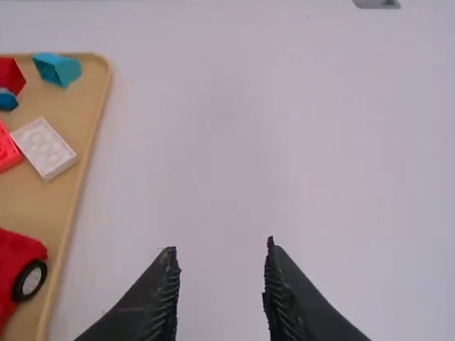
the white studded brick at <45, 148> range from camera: 27.7 centimeters
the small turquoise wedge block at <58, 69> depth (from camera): 32.9 centimeters
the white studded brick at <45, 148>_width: 3.3 centimeters
